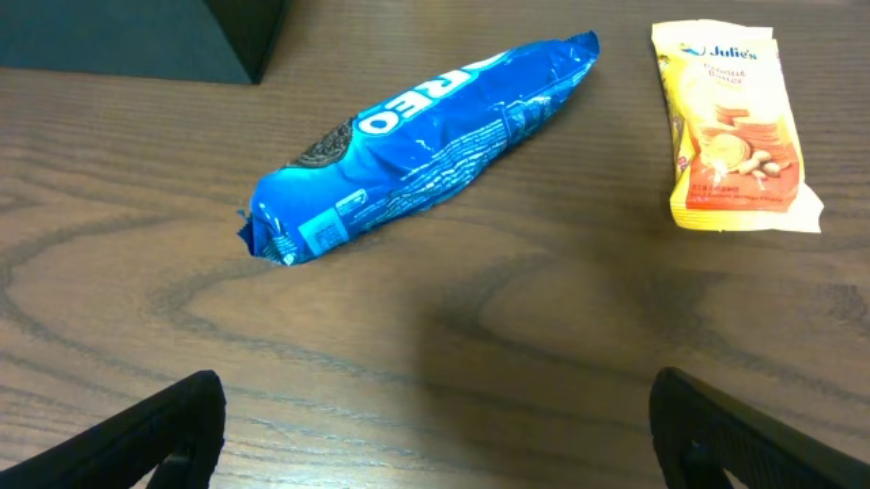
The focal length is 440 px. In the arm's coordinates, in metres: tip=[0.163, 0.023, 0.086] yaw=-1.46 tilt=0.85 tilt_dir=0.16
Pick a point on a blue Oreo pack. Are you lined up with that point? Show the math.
Blue Oreo pack: at (397, 160)
Spot straight below the gripper: (443, 421)
Offset right in the picture ~ -0.018 m
Offset up in the picture ~ 0.104 m
Picture right, in the arm's axes = (cos(yaw), sin(yaw)) = (cos(-1.46), sin(-1.46)) = (0.111, -0.994)
Picture up, in the arm's axes = (-sin(yaw), cos(yaw)) = (0.994, 0.111)
Move = offset right * picture right + offset up * picture up = -0.018 * (0.111, -0.994) + 0.104 * (0.994, 0.111) = (0.101, 0.029) m
Target = tip + move = (0.163, 0.023) + (0.101, 0.029) = (0.264, 0.052) m
Length of the move = sqrt(0.101**2 + 0.029**2) = 0.105 m
Lined up (within 0.02 m)? 0.105 >= 0.02, so no
